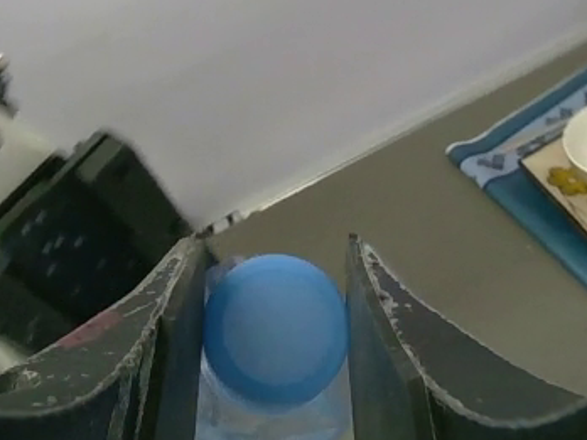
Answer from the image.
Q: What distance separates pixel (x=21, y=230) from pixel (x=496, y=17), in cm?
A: Around 79.8 centimetres, point to point.
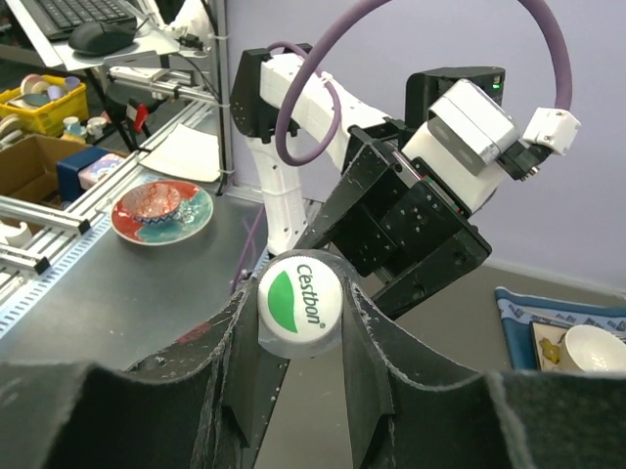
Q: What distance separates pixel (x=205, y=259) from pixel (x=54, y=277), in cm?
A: Around 28.3 centimetres, point to point.
